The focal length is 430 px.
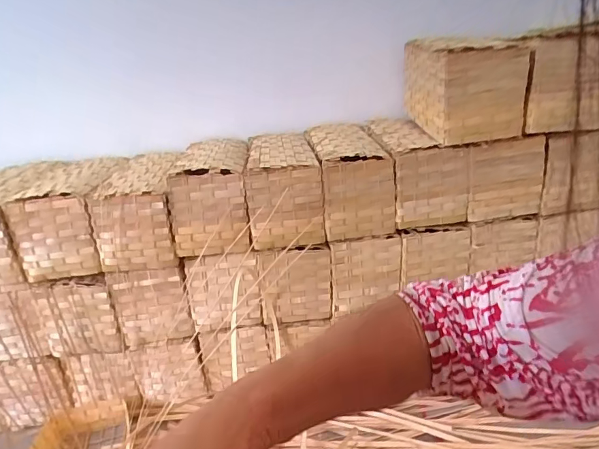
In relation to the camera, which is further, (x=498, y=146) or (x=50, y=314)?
(x=50, y=314)

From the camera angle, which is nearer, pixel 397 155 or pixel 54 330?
pixel 397 155

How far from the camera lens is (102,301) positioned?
1.119 m

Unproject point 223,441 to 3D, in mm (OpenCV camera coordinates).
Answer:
(-37, 107, 212)

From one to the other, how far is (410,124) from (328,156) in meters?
0.324

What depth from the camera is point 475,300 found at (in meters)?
0.320

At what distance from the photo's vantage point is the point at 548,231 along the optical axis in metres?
1.093

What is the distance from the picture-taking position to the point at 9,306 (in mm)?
1111

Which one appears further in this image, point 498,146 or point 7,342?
point 7,342

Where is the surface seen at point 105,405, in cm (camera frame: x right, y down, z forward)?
(-54.4, 50.7, 120.4)

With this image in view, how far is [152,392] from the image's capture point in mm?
1195

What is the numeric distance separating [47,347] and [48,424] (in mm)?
225

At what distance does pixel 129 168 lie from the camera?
1.258 m

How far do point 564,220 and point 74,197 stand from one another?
1.205 metres

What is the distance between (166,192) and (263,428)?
888mm

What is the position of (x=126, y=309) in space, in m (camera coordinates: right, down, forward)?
(-0.455, 0.223, 1.131)

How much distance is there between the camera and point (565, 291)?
0.268 metres

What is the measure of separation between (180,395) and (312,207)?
65.0 cm

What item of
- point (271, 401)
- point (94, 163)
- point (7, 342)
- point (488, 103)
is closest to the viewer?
point (271, 401)

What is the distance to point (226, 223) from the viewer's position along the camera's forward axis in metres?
1.067

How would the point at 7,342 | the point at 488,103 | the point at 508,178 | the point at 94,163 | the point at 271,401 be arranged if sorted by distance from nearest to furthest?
the point at 271,401 < the point at 488,103 < the point at 508,178 < the point at 7,342 < the point at 94,163

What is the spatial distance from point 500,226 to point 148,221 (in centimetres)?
88.2

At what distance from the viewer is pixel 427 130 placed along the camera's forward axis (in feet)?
3.647
